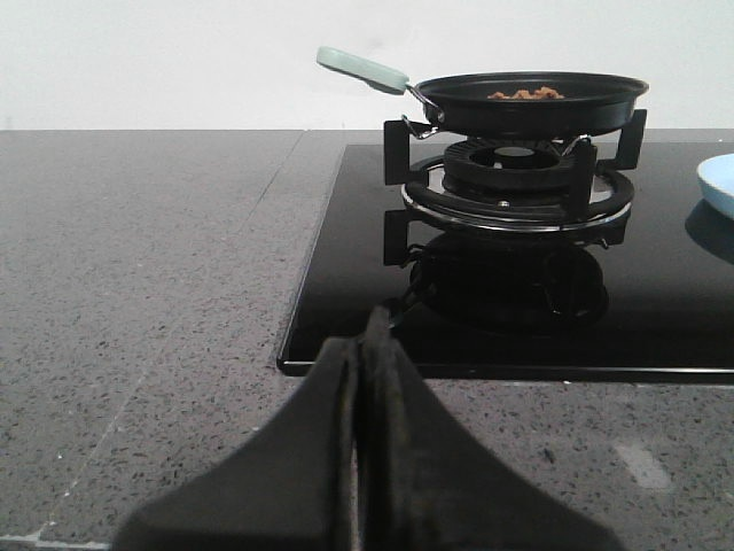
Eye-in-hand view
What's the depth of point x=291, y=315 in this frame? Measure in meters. 0.293
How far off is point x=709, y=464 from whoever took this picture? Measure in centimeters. 20.3
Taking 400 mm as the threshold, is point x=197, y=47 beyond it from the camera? yes
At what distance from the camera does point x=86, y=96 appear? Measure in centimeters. 70.7
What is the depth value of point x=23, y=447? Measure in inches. 8.4
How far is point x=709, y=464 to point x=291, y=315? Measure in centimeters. 19.0
